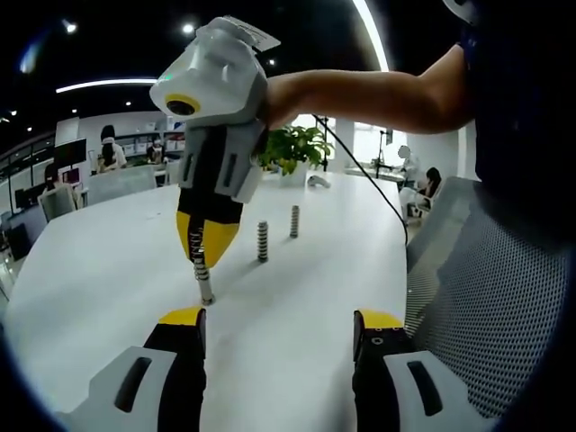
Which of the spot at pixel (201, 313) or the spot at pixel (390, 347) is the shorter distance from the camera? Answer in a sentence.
It looks like the spot at pixel (390, 347) is nearer.
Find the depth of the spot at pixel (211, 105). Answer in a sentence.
It's 10.4 centimeters away.
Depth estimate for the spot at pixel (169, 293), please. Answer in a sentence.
Its depth is about 18.6 centimeters.
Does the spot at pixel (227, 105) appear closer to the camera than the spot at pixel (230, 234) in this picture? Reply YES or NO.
YES
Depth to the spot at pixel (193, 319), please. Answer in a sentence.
I'd estimate 8.5 centimeters.
